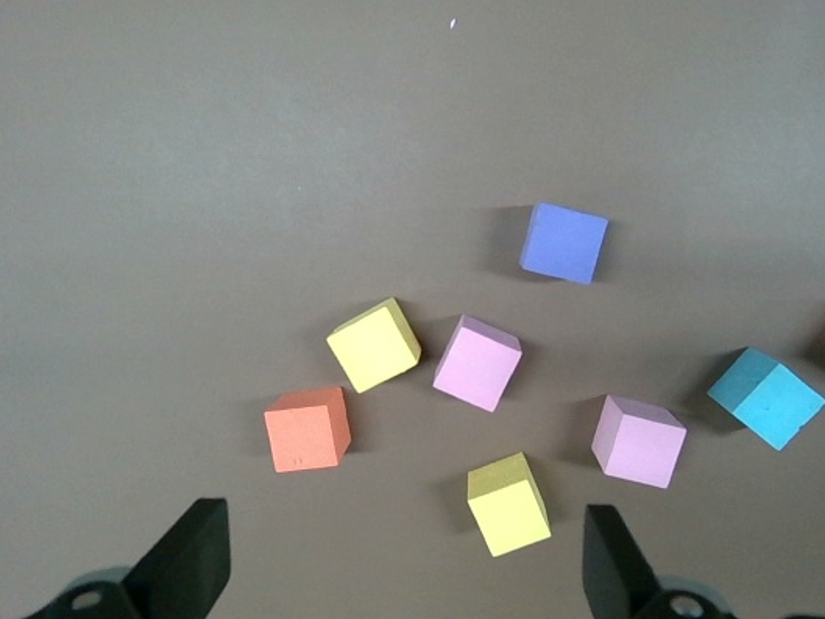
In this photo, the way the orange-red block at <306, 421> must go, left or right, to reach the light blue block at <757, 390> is right.
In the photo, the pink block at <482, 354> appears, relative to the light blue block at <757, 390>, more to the left.
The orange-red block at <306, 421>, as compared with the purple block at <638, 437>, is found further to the left in the image.
